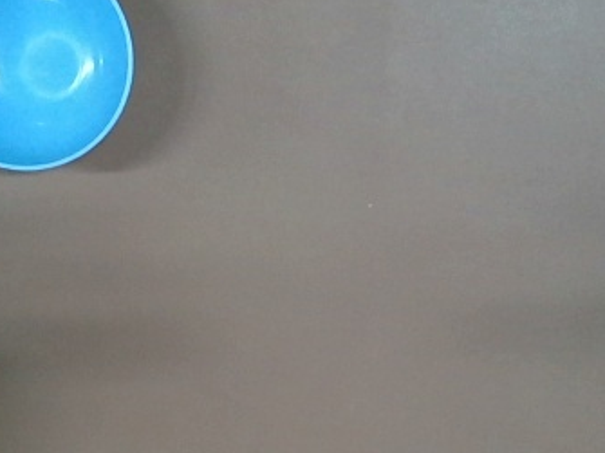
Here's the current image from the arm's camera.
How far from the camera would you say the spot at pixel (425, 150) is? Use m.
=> 0.496
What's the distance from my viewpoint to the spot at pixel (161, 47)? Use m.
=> 0.467
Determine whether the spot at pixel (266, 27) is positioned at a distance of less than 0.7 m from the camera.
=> Yes.
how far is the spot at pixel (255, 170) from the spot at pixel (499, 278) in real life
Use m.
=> 0.193
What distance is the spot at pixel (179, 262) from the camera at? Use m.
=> 0.494
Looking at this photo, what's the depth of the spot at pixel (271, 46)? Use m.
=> 0.473
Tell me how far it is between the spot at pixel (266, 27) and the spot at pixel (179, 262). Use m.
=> 0.173
